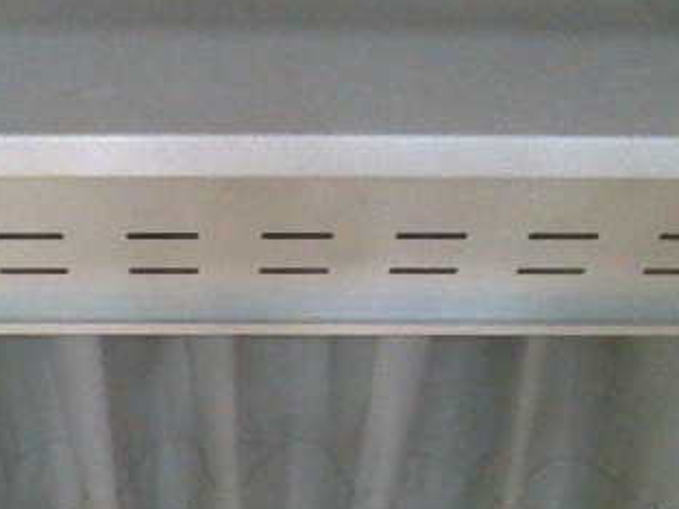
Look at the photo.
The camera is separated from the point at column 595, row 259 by 57cm.
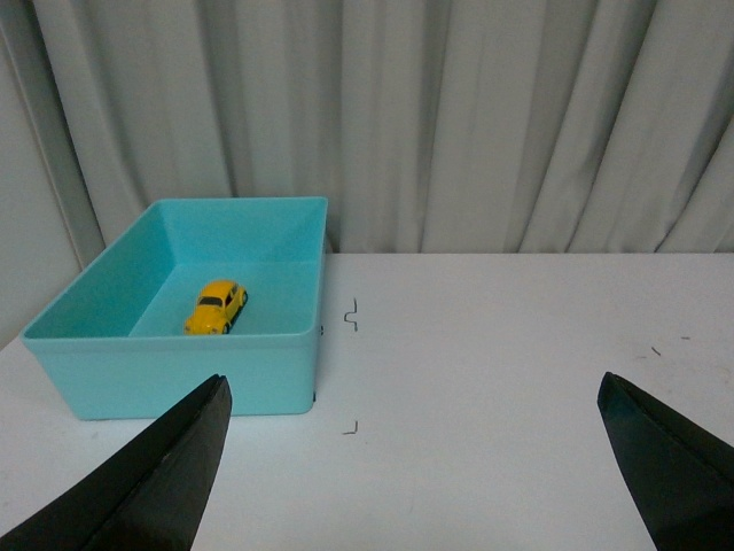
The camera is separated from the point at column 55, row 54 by 50cm.
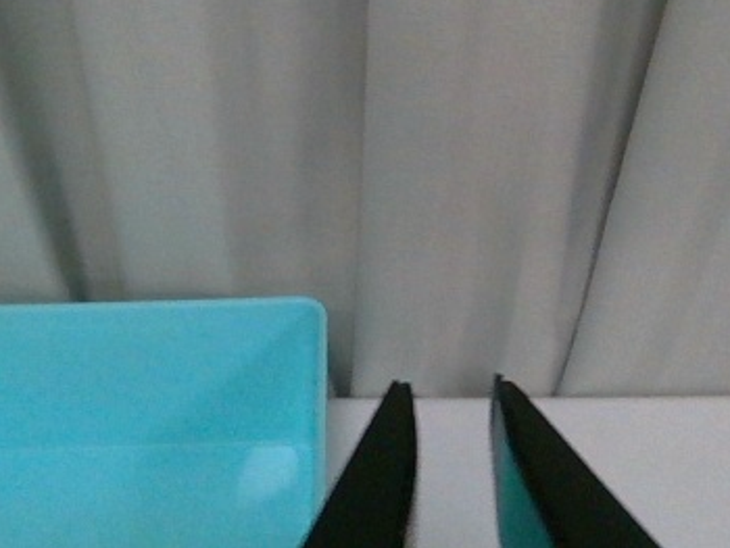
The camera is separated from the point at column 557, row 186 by 41cm.
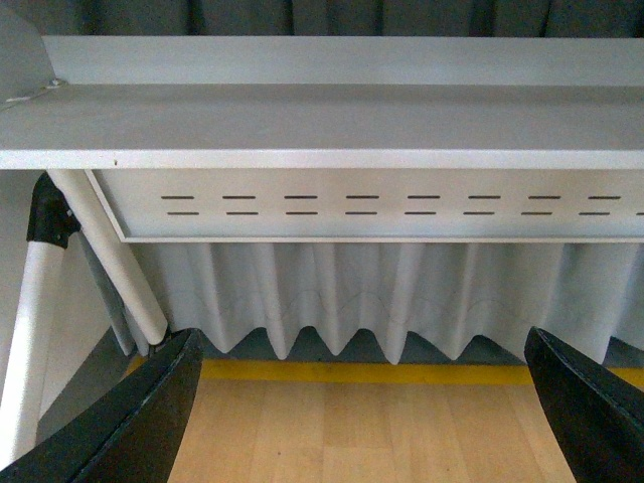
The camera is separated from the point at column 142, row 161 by 38cm.
